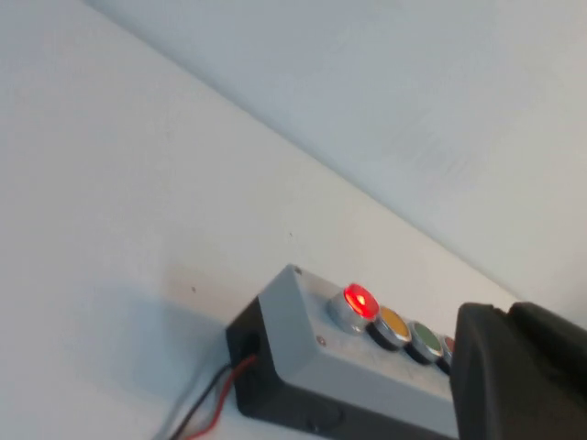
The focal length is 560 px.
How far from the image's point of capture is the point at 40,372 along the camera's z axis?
0.861 feet

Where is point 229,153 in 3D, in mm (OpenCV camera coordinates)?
(-72, -79, 611)

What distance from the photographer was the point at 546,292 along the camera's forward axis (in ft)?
3.12

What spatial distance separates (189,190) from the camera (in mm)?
490

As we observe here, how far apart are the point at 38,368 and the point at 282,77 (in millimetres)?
551

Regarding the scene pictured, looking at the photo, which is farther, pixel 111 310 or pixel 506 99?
pixel 506 99

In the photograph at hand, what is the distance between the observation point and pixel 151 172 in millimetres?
474

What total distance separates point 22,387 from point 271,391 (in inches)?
5.14

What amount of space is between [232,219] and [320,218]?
6.13 inches

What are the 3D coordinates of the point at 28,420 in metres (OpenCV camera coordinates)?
(-0.115, 0.084, 0.242)

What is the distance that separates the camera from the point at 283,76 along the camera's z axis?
73.6cm

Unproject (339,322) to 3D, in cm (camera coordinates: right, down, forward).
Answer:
(2.7, 5.9, 33.8)

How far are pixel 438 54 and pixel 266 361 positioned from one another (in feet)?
1.79

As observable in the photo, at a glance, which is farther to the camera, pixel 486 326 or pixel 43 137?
pixel 43 137

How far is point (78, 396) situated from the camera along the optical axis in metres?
0.27

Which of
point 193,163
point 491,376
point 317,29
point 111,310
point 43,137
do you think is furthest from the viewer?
point 317,29

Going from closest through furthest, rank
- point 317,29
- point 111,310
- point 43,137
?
point 111,310 → point 43,137 → point 317,29

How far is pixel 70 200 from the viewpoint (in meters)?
0.38

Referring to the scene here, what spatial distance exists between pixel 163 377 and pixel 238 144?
1.269 ft

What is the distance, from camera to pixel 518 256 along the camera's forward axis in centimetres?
90.7

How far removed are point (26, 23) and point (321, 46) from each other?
343mm

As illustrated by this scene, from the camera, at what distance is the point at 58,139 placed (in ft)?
1.40

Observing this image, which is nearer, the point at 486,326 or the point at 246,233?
the point at 486,326
